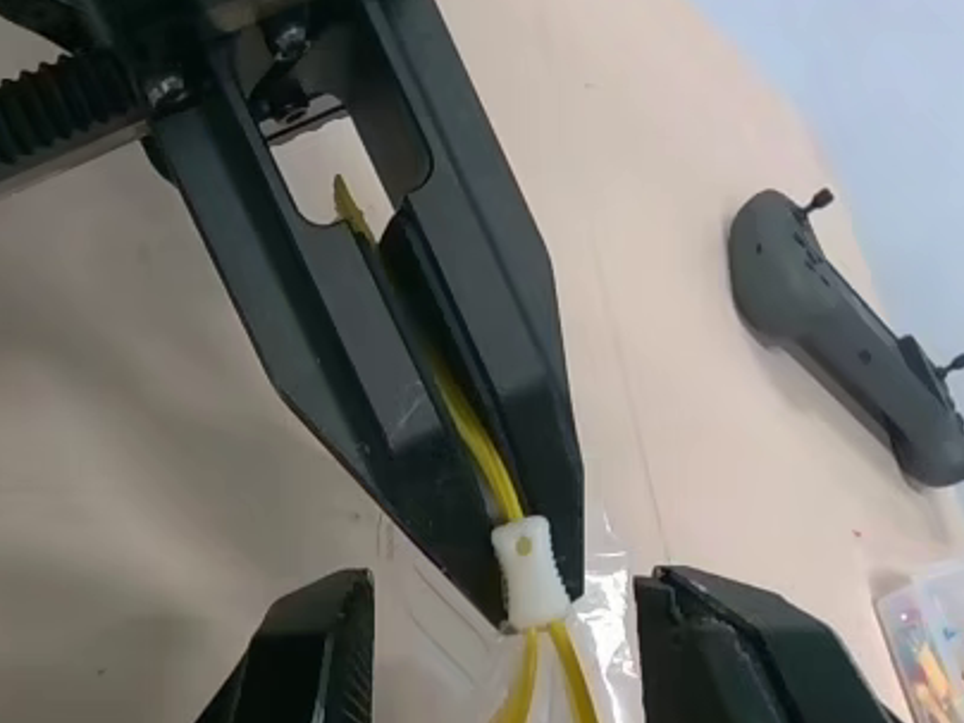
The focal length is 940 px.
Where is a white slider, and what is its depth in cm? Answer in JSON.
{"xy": [530, 566], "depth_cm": 11.4}
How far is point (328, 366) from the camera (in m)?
0.111
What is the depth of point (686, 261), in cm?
44.3
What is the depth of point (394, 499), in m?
0.113
